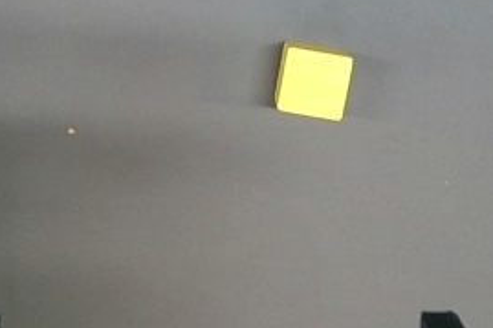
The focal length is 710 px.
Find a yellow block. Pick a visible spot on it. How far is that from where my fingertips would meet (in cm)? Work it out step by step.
Where the fingertips would meet: pixel (212, 327), depth ≈ 16.4 cm
Yellow block: pixel (314, 83), depth ≈ 52.5 cm
Ahead = object depth − fingertip depth = 52.5 − 16.4 = 36.1 cm
Right of the fingertips ≈ 5.1 cm
Down from the fingertips ≈ -4.9 cm
Total distance = √(ahead² + right² + down²) = √(36.1² + 5.1² + (-4.9)²) = 36.8 cm
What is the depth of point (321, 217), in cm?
59.0
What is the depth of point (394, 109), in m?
0.58
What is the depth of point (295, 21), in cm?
56.7
